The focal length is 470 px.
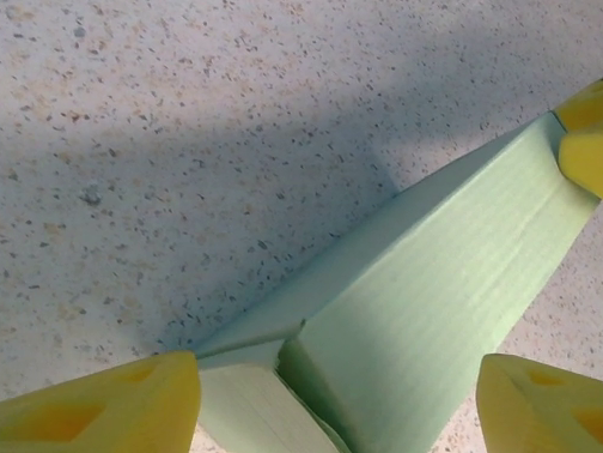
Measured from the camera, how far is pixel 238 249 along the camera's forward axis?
20.8cm

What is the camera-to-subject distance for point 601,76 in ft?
1.455

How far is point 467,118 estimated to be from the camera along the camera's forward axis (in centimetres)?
31.4

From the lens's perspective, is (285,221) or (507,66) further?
(507,66)

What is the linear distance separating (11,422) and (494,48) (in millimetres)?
385

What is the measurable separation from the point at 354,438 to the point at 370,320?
0.080 feet

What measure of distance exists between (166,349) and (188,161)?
0.079m

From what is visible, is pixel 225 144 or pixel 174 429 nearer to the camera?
pixel 174 429

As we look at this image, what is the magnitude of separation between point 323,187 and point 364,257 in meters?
0.117

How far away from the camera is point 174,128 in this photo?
0.678 feet

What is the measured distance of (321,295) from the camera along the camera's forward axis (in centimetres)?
11.6

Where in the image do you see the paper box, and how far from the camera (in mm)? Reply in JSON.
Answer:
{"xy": [428, 278], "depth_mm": 118}

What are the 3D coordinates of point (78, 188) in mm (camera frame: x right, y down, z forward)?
(-85, -15, 182)

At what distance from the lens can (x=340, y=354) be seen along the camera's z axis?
0.327 feet

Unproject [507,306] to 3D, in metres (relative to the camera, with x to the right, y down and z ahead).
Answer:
(0.058, 0.022, 0.127)

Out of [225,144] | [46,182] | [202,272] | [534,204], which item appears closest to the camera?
[534,204]

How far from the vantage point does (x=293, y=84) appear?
0.806 feet

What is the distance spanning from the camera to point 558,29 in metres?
0.421
